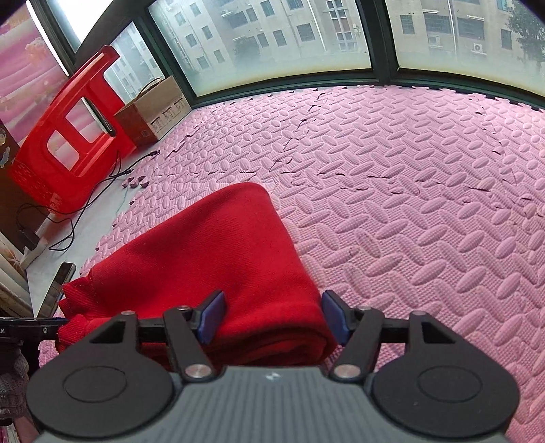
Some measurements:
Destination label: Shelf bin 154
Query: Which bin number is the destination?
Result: Bin 154.
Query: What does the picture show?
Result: A black two-fingered gripper is at a bundle of red cloth on a pink patterned surface, with a red plastic object, a small box and cables at the left and windows behind.
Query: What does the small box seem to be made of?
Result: It seems to be made of brown cardboard.
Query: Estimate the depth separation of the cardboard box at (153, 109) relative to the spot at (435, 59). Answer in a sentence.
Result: The gap is 26.8 centimeters.
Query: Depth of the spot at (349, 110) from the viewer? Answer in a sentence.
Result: That's 36.1 centimeters.
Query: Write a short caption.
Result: A gripper reaches toward a piece of red fabric on a pink textured surface by the windows.
